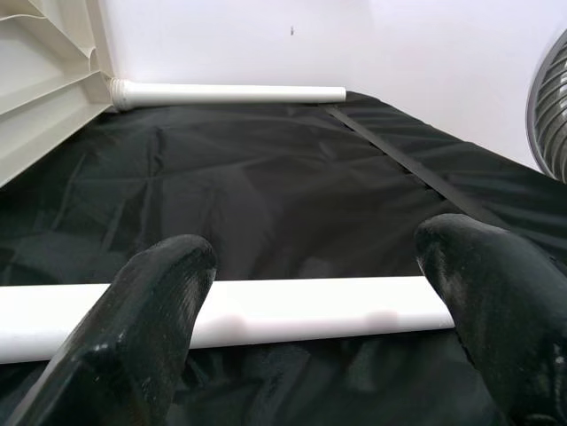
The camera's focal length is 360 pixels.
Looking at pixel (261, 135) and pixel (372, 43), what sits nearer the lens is pixel (261, 135).
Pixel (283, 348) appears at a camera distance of 14 cm.
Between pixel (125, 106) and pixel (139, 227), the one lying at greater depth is pixel (125, 106).
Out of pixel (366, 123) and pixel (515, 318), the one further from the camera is pixel (366, 123).
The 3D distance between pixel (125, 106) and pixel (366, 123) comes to 37 cm.
